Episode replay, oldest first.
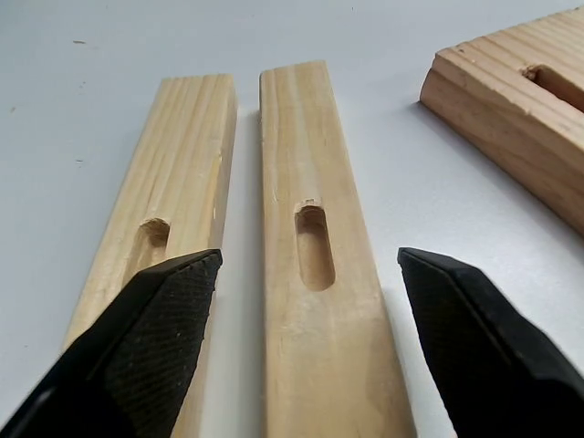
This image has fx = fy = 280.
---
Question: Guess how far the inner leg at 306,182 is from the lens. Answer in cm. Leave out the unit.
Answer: 10.8

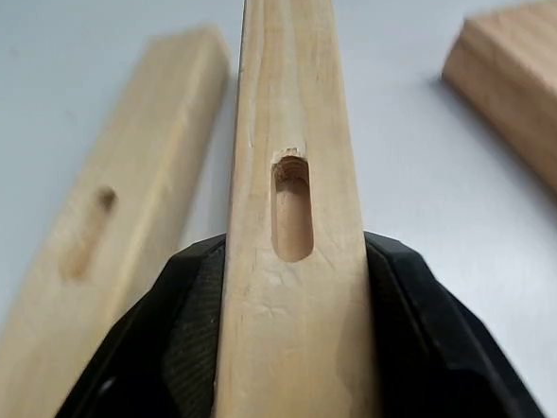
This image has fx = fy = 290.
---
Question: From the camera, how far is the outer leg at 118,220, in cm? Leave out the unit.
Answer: 9.2

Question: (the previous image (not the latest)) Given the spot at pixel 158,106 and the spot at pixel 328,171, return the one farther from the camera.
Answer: spot at pixel 158,106

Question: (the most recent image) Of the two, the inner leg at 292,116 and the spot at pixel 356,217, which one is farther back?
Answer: inner leg at 292,116

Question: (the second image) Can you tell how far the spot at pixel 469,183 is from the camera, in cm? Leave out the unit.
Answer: 10.2

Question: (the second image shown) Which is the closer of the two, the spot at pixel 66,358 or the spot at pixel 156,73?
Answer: spot at pixel 66,358

